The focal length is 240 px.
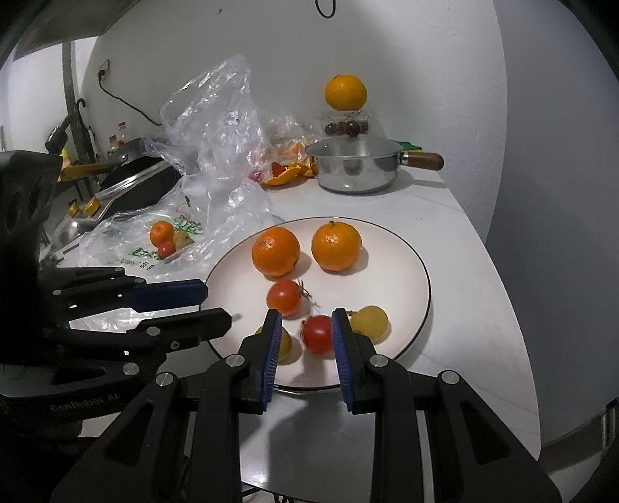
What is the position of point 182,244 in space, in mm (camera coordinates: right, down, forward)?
(-153, -11, 269)

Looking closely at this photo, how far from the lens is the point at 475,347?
134mm

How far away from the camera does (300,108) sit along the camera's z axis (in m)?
0.574

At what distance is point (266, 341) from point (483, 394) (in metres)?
0.146

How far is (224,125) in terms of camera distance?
38.7cm

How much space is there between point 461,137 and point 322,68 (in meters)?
0.419

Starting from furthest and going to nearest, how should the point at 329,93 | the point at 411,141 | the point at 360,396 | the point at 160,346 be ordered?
the point at 411,141, the point at 329,93, the point at 160,346, the point at 360,396

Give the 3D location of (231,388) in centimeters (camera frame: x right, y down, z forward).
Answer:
(-2.4, 4.4, 6.7)

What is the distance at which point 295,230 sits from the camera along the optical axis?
0.805ft

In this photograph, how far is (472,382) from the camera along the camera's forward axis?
0.114 meters

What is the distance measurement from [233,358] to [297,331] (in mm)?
90

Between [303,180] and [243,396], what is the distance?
42.0cm

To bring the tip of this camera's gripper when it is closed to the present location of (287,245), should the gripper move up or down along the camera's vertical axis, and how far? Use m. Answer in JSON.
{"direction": "up", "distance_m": 0.043}

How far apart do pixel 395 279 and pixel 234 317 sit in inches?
5.29

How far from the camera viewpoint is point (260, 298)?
199 mm

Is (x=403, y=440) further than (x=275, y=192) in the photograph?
No

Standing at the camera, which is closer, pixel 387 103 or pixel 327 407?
pixel 327 407

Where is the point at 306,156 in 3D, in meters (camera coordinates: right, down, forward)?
(0.001, -0.201, 0.468)

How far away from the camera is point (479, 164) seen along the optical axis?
1.707 ft

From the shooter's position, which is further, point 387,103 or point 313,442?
point 387,103

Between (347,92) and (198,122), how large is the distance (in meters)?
0.308

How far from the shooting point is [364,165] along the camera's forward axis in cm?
31.7

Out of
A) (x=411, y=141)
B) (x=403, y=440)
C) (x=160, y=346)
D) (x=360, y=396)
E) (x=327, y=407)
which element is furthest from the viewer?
(x=411, y=141)

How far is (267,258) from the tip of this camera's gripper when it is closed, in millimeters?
82

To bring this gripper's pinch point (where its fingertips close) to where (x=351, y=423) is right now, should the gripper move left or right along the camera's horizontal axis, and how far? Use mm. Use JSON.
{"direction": "right", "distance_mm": 26}

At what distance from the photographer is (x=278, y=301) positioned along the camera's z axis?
0.166 meters

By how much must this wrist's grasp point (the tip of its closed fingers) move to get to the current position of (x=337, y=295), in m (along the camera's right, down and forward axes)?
(0.025, -0.003, 0.063)
